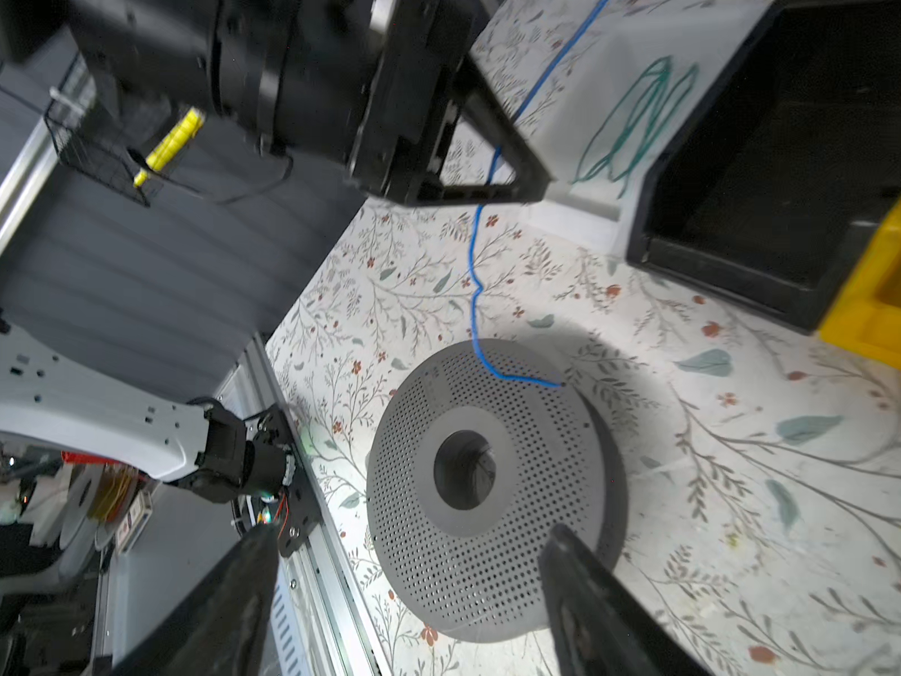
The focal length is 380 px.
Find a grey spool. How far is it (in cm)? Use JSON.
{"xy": [532, 445], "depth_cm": 26.2}
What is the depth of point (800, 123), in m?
0.289
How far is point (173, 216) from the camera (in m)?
0.592
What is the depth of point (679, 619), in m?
0.233
